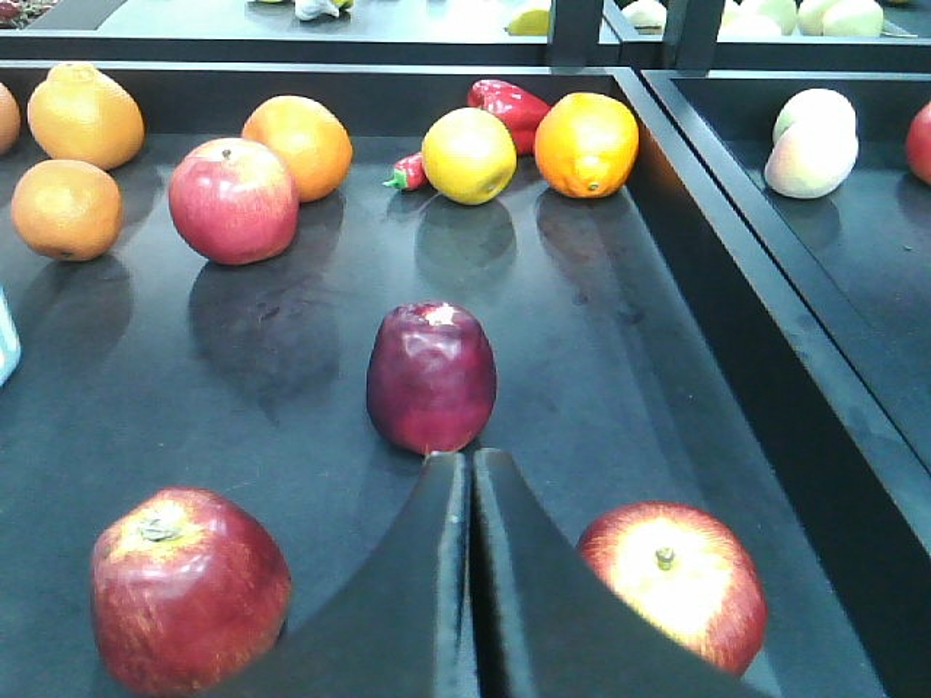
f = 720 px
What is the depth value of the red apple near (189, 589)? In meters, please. 0.269 m.
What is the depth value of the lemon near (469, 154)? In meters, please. 0.622 m.
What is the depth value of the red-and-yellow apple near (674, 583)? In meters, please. 0.275 m.
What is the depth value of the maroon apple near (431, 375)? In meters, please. 0.377 m.
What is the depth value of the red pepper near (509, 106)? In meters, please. 0.724 m.
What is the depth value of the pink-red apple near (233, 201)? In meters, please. 0.529 m.
